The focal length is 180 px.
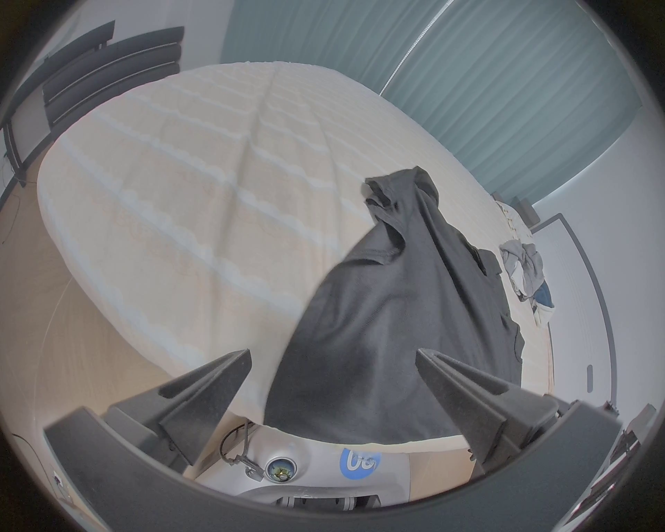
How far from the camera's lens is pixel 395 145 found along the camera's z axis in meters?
0.418

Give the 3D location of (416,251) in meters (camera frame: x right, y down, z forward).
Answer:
(0.113, -0.019, 0.228)

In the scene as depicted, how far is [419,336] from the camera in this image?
177mm

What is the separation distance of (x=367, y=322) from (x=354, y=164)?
0.248 metres

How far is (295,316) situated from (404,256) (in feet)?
0.487

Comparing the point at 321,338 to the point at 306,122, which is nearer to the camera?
the point at 321,338

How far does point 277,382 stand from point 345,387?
0.053 m

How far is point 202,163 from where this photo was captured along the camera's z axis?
153 mm

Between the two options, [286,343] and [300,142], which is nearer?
[286,343]

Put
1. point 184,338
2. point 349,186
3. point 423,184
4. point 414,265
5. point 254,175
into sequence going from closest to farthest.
point 184,338, point 254,175, point 414,265, point 349,186, point 423,184

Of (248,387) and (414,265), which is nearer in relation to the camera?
(248,387)

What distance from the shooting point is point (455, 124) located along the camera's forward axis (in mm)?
983

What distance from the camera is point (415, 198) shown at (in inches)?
10.51

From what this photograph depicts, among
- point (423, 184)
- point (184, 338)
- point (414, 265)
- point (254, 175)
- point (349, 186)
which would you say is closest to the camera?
point (184, 338)

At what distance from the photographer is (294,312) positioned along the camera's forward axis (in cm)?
14.4

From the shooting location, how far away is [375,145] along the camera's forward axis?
1.143 feet

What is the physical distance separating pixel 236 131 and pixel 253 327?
247mm

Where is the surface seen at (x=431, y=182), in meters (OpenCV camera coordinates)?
(0.171, -0.143, 0.268)

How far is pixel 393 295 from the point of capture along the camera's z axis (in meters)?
0.183

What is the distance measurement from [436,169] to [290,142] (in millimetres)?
522

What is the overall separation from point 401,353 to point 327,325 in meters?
0.083

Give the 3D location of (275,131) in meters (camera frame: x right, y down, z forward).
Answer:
(-0.085, -0.203, 0.226)

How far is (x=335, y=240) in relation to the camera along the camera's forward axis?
0.186 metres
